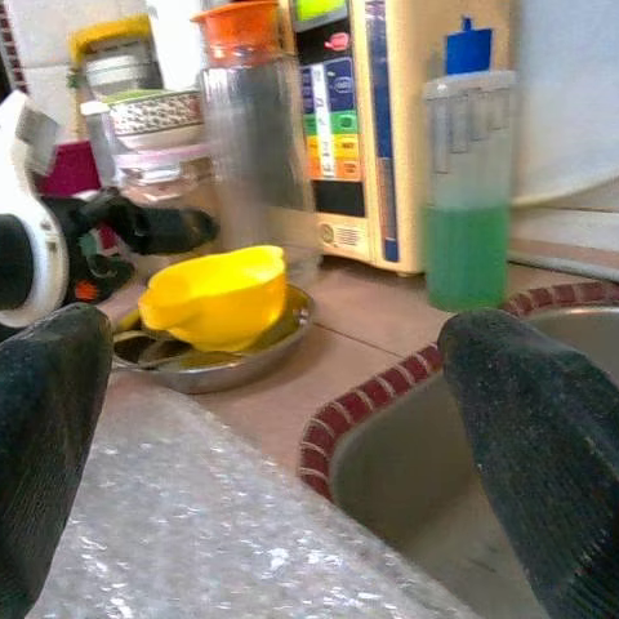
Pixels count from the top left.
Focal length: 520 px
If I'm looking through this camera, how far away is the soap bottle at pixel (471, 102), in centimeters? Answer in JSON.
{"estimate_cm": 33.6}
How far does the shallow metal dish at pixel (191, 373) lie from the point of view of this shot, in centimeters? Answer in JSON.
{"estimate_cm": 33.0}
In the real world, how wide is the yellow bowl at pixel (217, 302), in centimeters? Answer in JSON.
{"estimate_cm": 10.4}
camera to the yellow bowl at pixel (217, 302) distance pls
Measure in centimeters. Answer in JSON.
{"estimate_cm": 35.0}
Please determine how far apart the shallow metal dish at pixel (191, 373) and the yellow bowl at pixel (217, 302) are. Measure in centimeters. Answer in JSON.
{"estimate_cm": 5.2}
